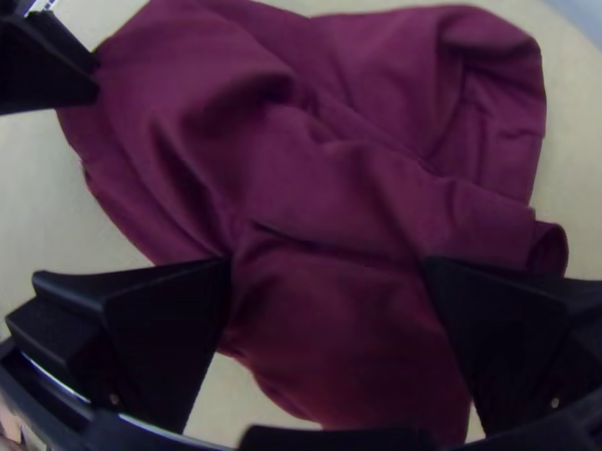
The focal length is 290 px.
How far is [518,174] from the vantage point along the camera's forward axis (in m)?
0.090

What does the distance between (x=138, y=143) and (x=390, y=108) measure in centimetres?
12.2

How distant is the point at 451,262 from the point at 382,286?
0.027 meters

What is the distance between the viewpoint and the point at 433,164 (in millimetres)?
101

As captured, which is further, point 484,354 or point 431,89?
point 431,89

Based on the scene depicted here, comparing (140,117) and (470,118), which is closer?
(470,118)

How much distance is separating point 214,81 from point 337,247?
0.091 metres

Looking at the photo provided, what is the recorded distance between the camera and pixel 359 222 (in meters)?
0.099

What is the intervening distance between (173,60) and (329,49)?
0.283ft

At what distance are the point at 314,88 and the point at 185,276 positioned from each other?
8.9cm

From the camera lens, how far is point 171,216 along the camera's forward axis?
0.384ft

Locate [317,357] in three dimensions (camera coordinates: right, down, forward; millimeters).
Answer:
(4, 46, 93)

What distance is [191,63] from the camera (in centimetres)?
12.4

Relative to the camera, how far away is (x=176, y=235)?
0.116 metres

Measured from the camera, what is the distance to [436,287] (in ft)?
0.290

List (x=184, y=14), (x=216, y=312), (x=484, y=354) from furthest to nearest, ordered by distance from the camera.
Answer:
(x=184, y=14), (x=216, y=312), (x=484, y=354)

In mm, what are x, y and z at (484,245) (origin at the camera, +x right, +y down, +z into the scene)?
(65, 9, 87)

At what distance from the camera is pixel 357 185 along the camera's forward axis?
0.099 m

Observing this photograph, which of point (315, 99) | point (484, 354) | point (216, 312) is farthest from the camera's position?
point (315, 99)

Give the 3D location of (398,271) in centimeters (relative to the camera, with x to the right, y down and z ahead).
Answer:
(3.5, 1.7, 10.0)

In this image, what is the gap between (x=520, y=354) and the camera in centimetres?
4.7

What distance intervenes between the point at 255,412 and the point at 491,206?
15.6cm
